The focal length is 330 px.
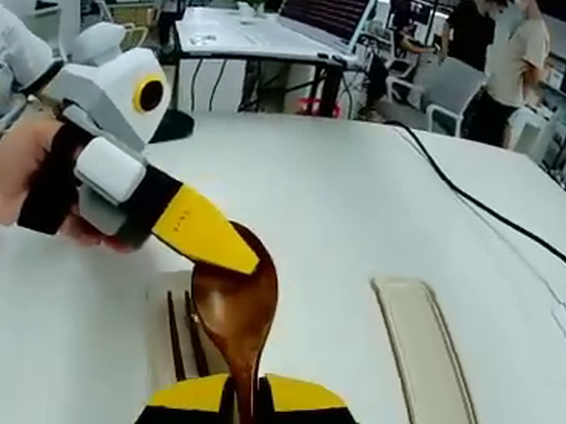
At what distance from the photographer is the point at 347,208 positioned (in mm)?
335

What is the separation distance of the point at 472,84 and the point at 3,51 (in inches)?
86.08

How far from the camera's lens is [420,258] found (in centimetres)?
29.6

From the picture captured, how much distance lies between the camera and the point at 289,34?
1.750 feet

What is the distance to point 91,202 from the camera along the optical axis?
0.499ft

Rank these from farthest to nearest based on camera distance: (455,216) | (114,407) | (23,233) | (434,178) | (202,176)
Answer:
1. (434,178)
2. (455,216)
3. (202,176)
4. (23,233)
5. (114,407)

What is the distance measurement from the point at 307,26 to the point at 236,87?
1333 millimetres

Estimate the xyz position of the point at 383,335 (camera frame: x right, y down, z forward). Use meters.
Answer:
(0.075, 0.089, 0.218)

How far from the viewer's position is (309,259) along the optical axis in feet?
0.868

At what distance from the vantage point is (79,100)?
0.157 metres

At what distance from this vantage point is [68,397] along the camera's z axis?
0.434 ft

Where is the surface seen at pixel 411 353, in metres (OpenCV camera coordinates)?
(0.095, 0.101, 0.207)

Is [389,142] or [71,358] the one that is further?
[389,142]

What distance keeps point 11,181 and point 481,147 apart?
33.49 inches

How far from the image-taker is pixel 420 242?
315 mm

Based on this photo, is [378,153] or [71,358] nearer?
[71,358]

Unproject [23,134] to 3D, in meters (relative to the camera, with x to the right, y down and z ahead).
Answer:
(-0.152, -0.049, 0.145)

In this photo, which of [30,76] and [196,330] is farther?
[30,76]

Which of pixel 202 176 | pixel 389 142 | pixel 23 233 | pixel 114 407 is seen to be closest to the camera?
pixel 114 407

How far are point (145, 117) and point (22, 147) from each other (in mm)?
85

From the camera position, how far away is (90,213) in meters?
0.154

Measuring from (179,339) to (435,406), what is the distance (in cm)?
17.8

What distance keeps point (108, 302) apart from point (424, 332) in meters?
0.235
